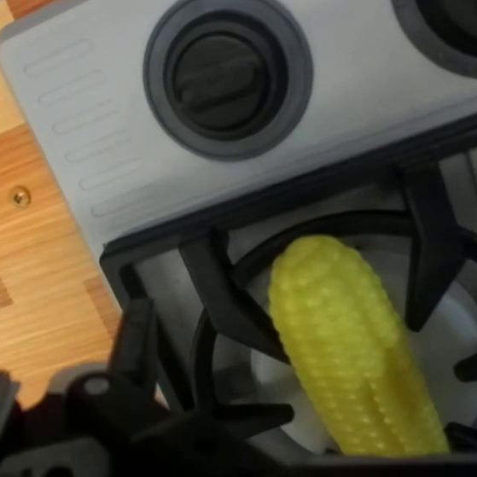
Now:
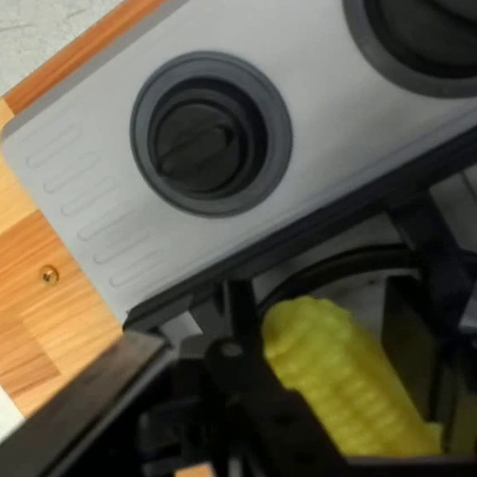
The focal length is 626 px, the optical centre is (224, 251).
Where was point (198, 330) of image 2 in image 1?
[181, 272]
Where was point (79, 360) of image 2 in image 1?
[35, 293]
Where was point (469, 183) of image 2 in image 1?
[471, 164]
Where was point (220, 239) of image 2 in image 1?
[217, 182]
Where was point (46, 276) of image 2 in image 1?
[17, 197]
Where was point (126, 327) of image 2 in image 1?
[102, 260]
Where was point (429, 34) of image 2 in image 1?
[471, 7]
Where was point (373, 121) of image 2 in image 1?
[393, 87]
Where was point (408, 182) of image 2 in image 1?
[419, 151]
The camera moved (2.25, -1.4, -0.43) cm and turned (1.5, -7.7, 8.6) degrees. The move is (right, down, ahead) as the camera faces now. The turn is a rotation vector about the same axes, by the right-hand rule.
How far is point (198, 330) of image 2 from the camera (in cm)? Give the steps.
Same point in image 1: (181, 272)
Lens distortion: small
With the camera's turn undone = (181, 272) rotated by (-1.5, 7.7, -8.6) degrees = (270, 288)
Shift in x = 270 - 198 = 72 px
Pixels from centre = 270 - 224 = 46 px
Depth = (focal length * move right - pixels from centre * move ahead) / shift = (626 * 2.25 - 46 * (-0.43)) / 72 = (1408.5 - (-19.78)) / 72 = 1428.28 / 72 = 19.8 cm
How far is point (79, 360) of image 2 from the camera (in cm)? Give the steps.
Same point in image 1: (35, 293)
Lens distortion: small
With the camera's turn undone = (35, 293) rotated by (-1.5, 7.7, -8.6) degrees = (132, 329)
Shift in x = 132 - 79 = 53 px
Pixels from centre = 132 - 224 = -92 px
Depth = (focal length * move right - pixels from centre * move ahead) / shift = (626 * 2.25 - (-92) * (-0.43)) / 53 = (1408.5 - 39.56) / 53 = 1368.94 / 53 = 25.8 cm
